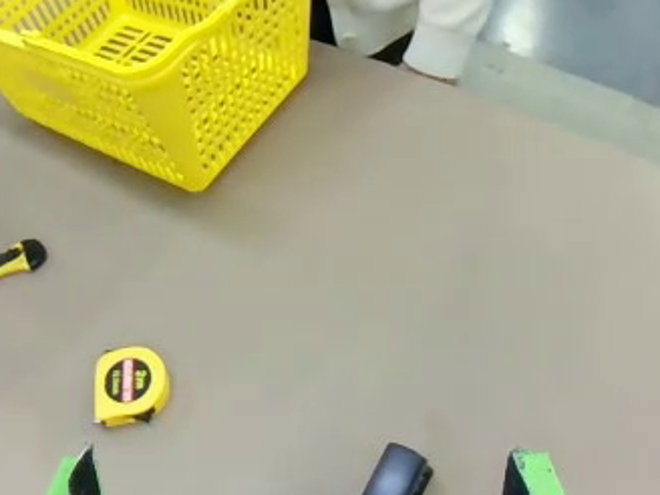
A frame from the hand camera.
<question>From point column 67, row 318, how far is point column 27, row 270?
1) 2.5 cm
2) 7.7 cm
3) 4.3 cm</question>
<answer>2) 7.7 cm</answer>
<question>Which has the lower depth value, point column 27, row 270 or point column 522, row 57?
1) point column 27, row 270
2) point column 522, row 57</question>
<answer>1) point column 27, row 270</answer>
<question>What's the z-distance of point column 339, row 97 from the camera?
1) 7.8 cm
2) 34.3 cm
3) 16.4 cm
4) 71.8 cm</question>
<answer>4) 71.8 cm</answer>
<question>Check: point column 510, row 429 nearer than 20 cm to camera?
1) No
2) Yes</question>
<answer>1) No</answer>
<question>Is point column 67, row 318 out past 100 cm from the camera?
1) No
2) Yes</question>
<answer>1) No</answer>
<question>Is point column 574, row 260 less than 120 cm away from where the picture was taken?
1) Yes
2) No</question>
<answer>1) Yes</answer>
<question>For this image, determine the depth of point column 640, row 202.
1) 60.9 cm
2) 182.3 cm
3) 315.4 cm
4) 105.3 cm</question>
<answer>1) 60.9 cm</answer>
